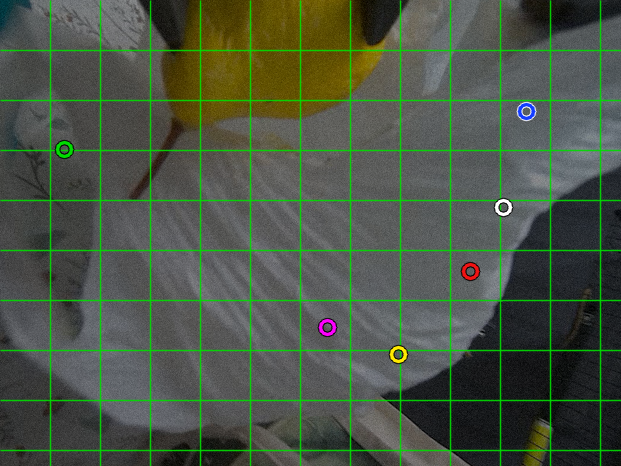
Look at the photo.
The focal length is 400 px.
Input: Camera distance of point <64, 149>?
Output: 26.2 centimeters
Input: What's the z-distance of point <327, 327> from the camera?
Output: 9.9 centimeters
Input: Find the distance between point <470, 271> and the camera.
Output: 9.2 centimeters
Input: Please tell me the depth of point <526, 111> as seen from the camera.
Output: 8.4 centimeters
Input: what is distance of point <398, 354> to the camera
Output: 9.9 centimeters
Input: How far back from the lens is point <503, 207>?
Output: 8.5 centimeters
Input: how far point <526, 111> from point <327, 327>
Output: 6.0 centimeters
